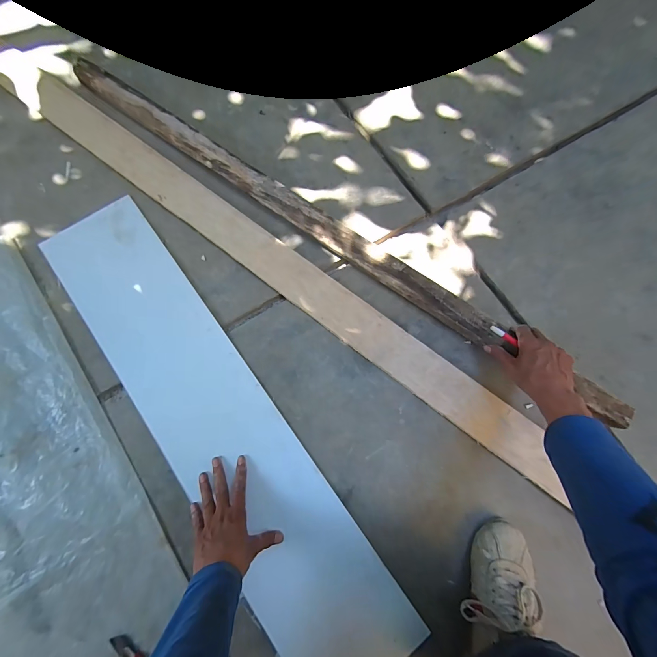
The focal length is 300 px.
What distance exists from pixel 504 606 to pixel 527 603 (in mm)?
46

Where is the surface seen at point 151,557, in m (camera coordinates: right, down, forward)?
(-0.292, 0.378, 0.489)

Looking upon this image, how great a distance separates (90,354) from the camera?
0.57 meters

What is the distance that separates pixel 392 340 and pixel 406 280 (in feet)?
0.39

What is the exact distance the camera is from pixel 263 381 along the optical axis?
0.56 m

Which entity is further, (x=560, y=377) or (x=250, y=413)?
(x=250, y=413)

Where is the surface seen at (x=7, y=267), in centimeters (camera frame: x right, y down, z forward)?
(-64.1, -12.1, 59.1)

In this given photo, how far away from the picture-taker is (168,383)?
1.843 ft

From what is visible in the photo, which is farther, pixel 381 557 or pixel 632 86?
pixel 632 86

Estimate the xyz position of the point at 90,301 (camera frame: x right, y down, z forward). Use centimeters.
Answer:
(-46.6, -5.4, 58.1)

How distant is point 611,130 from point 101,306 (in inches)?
47.68

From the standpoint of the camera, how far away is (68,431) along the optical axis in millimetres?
537

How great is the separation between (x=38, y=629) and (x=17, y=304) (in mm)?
554

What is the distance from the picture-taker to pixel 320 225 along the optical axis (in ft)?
1.95

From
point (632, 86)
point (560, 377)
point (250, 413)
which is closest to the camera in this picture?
point (560, 377)

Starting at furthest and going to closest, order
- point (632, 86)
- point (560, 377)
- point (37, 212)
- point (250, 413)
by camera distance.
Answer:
point (632, 86) → point (37, 212) → point (250, 413) → point (560, 377)

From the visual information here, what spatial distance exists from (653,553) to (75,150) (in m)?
1.10

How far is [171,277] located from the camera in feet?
1.98

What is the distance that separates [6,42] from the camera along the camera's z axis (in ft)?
2.34

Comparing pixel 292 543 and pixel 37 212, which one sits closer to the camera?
pixel 292 543

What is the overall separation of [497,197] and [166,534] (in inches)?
36.58

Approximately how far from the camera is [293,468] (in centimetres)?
52.7

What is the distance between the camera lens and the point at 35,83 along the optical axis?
69.3cm
